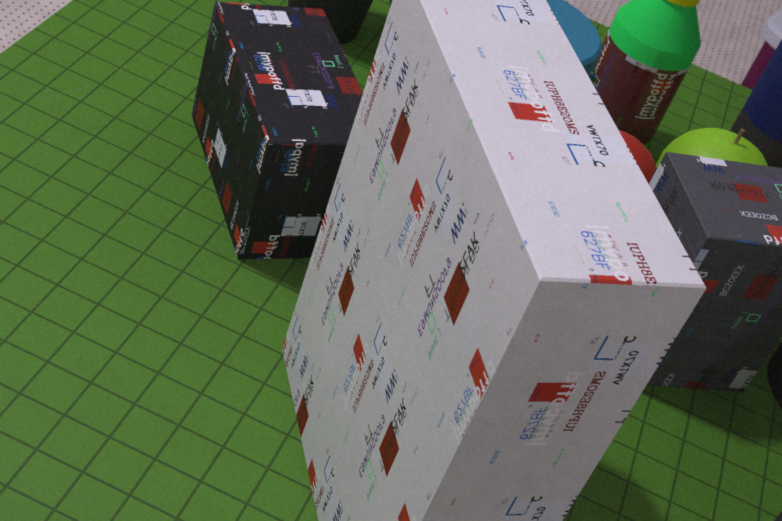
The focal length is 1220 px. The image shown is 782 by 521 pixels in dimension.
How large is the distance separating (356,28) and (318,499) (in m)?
0.388

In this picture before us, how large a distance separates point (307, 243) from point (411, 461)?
0.774 feet

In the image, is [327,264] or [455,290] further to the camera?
[327,264]

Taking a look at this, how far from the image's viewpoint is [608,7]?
2781mm

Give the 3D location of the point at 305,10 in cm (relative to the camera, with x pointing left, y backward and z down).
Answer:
(4.8, -68.7, -14.0)

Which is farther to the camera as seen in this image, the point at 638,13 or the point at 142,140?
the point at 638,13

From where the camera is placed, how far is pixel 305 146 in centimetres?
59.8

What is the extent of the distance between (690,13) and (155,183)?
34.2 centimetres

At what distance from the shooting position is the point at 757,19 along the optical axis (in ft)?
9.696

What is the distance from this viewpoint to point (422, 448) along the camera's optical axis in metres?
0.423

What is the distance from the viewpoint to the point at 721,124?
2.907 feet

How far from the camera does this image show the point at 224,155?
25.94 inches

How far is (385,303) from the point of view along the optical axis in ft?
1.525

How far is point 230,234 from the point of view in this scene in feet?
2.139

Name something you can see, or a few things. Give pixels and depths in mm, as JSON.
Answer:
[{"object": "box", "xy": [274, 123], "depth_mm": 602}]

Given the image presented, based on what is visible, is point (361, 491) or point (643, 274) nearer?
point (643, 274)

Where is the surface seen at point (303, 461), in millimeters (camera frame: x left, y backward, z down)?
(40, -555, 92)

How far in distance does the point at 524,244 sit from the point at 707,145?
0.411 metres
